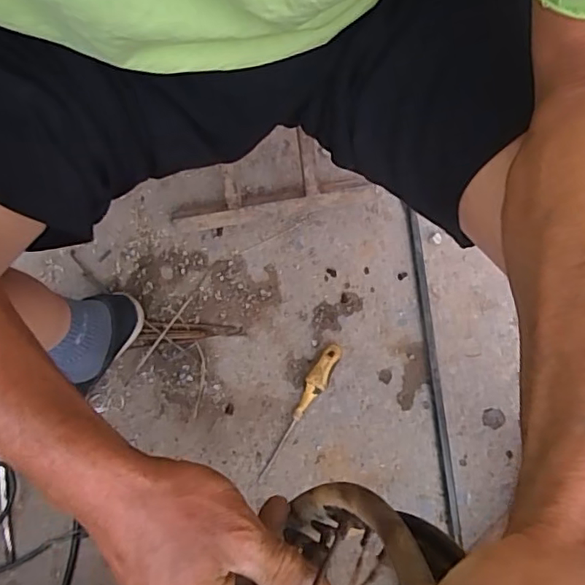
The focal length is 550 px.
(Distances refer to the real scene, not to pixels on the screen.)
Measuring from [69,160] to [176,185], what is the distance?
436mm

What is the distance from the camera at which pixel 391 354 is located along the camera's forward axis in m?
0.79

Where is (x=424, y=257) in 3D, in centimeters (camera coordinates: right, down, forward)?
(19.6, -5.2, 81.3)

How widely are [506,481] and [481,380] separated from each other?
0.459 feet

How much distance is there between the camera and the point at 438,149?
1.309 feet

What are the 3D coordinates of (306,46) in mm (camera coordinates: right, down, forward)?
(10, -174, 387)

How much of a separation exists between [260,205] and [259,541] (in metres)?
0.58

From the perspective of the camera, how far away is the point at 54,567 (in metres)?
0.73

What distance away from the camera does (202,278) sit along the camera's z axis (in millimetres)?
802

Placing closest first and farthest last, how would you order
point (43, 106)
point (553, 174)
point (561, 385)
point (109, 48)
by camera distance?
point (561, 385)
point (553, 174)
point (109, 48)
point (43, 106)

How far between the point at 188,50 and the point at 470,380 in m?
0.60

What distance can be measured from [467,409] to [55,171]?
0.62 meters

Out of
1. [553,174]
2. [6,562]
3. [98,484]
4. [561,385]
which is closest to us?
[561,385]

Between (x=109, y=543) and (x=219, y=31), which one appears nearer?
(x=109, y=543)

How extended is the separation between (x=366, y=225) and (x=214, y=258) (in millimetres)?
233

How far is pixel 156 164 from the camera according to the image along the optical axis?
48.7cm

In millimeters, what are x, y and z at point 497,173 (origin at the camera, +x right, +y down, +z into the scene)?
(128, -74, 345)

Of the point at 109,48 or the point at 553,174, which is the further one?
the point at 109,48

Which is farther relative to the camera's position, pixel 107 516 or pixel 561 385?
pixel 107 516

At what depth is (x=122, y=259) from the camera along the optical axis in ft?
2.64

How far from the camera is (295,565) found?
0.922 feet

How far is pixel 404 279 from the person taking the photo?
809mm

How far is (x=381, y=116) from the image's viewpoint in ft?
1.39
